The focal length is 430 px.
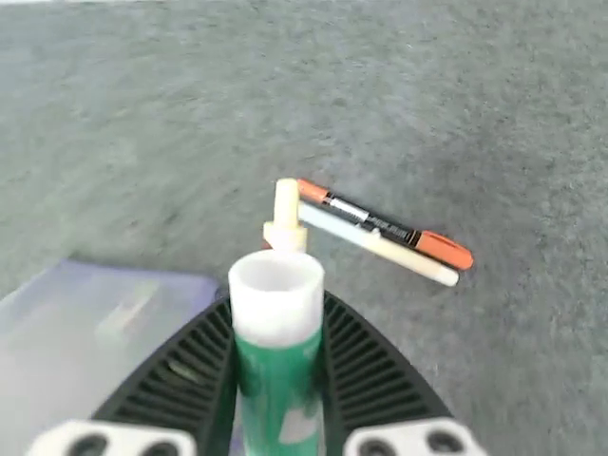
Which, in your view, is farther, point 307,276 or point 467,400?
point 467,400

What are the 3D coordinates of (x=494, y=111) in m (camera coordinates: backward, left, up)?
(-0.320, -0.136, 0.087)

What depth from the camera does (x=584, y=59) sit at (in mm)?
323

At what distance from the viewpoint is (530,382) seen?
0.942 ft

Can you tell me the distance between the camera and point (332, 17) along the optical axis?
342mm

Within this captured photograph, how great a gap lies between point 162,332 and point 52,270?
0.098 metres

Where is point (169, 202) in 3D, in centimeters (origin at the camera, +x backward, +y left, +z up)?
(-32.4, 10.7, 1.9)

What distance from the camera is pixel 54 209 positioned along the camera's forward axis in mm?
329

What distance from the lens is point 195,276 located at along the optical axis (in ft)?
1.027

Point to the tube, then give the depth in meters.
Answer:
[277,360], 0.101 meters

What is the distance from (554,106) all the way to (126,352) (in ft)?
1.177

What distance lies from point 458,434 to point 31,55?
41.9cm

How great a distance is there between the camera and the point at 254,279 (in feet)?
0.339

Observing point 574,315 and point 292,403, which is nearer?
point 292,403

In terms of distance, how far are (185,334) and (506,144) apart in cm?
28.7

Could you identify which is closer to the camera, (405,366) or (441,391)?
(405,366)

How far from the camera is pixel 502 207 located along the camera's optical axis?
12.12 inches

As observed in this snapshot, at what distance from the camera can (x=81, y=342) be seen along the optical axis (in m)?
0.310
